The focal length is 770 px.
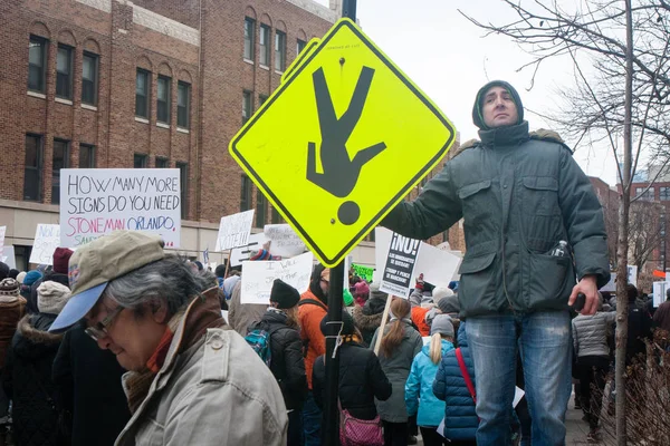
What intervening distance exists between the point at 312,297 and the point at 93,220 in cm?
317

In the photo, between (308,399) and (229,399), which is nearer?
(229,399)

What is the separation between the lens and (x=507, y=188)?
11.6ft

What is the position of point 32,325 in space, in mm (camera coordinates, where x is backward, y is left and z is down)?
(-6543, 2564, 867)

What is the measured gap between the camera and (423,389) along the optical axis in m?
7.48

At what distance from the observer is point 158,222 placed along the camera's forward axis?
9.94 metres

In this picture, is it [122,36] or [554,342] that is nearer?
[554,342]

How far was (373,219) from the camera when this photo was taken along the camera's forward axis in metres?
3.26

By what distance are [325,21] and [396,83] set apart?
38.6m

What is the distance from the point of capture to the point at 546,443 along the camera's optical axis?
339cm

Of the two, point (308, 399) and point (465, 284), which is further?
point (308, 399)

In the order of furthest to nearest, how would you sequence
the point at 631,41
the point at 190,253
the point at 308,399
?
the point at 190,253
the point at 308,399
the point at 631,41

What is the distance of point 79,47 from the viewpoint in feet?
92.2

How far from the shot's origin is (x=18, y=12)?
2612 cm

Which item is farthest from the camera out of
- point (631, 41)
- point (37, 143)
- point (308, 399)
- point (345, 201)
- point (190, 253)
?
point (190, 253)

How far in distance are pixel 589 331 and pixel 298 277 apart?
485 cm

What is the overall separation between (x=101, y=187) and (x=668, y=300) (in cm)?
1029

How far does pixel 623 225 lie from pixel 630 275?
20.4 metres

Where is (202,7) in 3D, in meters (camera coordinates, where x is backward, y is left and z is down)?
(-33.72, 5.79, -9.45)

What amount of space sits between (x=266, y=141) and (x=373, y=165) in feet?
1.65

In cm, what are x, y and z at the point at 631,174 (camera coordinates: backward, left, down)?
(-527, -203, -33)

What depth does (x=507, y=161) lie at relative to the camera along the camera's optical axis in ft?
11.9

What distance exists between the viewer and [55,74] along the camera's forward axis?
89.9 feet
